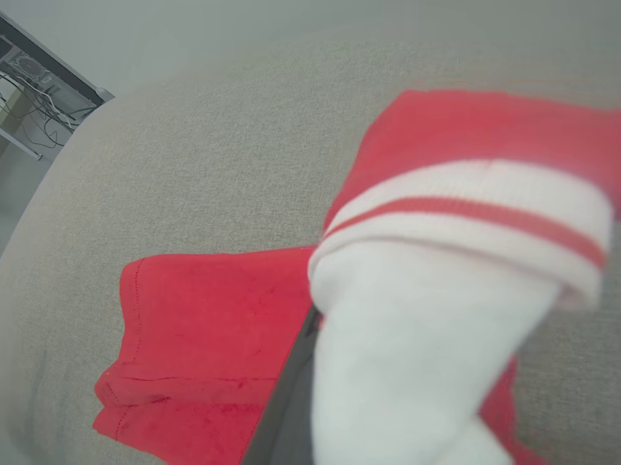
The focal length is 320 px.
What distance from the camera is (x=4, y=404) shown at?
0.321 m

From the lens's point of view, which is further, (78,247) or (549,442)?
(78,247)

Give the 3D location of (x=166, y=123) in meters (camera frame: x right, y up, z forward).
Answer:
(-0.158, 0.119, 0.375)

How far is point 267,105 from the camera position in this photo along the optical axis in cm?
30.5

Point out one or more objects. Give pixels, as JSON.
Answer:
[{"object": "striped waistband", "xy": [465, 214]}]

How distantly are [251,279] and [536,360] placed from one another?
6.10 inches

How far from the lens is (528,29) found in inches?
7.89

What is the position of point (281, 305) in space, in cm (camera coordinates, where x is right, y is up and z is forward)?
(-1.6, -4.2, 18.1)

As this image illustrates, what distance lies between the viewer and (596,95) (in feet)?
0.511

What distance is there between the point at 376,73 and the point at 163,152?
22.7 cm

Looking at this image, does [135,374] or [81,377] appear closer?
[135,374]

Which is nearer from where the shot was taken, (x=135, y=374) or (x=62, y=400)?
(x=135, y=374)

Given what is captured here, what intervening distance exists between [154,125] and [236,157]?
0.163m

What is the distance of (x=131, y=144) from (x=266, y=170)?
22.1 centimetres

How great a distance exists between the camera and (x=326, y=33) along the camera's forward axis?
13.00 inches

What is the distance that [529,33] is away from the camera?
19.8 cm

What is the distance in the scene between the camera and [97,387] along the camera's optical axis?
0.749 ft

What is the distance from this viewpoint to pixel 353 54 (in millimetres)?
285
